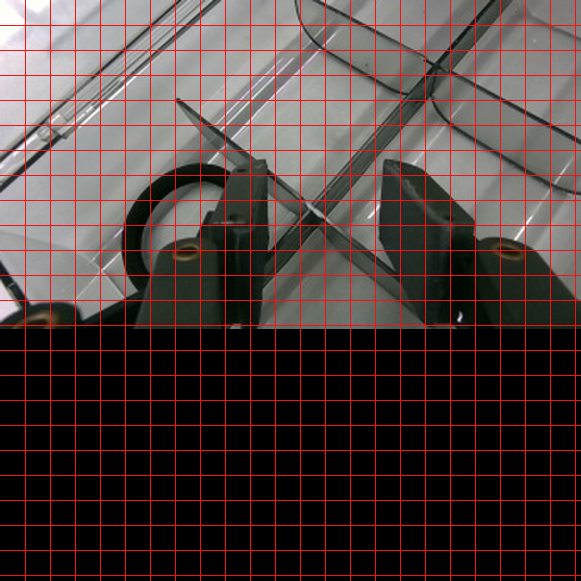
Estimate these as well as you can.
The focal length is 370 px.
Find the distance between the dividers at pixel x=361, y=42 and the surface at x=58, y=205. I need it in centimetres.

13.0

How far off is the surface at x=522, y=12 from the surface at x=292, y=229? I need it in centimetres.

12.9

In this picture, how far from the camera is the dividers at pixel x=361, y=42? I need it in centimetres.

13.0

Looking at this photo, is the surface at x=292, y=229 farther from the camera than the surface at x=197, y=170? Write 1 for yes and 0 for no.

0

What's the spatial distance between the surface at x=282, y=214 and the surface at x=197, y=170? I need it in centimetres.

3.4

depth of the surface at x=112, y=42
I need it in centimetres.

17.7

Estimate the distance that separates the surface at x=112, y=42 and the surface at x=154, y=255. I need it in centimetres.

11.0

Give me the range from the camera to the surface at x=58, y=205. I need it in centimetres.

14.3

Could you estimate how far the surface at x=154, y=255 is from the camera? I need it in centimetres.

12.5

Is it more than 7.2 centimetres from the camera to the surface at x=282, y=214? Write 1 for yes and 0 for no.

1

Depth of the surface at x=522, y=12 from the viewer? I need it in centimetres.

14.5

